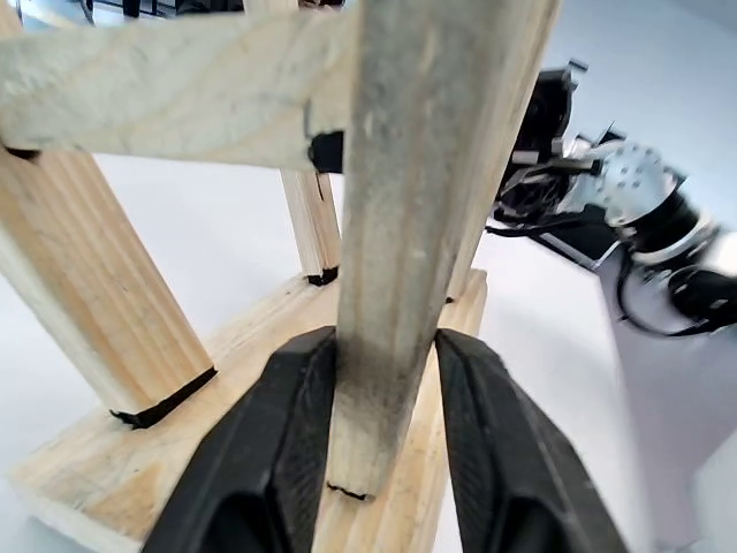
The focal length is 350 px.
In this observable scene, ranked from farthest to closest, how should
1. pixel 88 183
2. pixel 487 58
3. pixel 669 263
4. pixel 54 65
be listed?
pixel 669 263
pixel 88 183
pixel 54 65
pixel 487 58

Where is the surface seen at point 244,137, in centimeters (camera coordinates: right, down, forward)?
(-2.8, -3.5, 7.4)

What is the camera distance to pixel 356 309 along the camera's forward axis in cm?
8.3

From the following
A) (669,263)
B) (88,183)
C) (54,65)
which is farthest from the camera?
(669,263)

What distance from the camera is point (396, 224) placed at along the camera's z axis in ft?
0.23

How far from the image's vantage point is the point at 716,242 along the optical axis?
31.9 cm

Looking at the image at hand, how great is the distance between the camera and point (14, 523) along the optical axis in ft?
0.40

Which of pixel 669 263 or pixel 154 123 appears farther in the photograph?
pixel 669 263

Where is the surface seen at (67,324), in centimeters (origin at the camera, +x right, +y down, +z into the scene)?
(-9.9, 0.7, 11.1)

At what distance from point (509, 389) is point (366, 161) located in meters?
0.05

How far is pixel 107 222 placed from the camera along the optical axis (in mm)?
114

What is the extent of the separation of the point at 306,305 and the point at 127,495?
0.422 ft

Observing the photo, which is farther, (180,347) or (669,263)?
(669,263)

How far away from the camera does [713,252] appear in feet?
1.04

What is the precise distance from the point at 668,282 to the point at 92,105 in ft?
1.43

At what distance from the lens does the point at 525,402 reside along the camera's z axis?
6.6 cm

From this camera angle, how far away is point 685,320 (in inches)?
13.44

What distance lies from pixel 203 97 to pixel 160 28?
1.5 centimetres

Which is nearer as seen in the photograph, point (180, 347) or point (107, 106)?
point (107, 106)

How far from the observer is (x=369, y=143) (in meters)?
0.06

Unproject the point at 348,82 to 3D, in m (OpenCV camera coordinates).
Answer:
(-0.005, -0.040, 0.064)

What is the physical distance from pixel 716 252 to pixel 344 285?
399 millimetres

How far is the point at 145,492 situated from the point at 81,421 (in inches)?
1.79
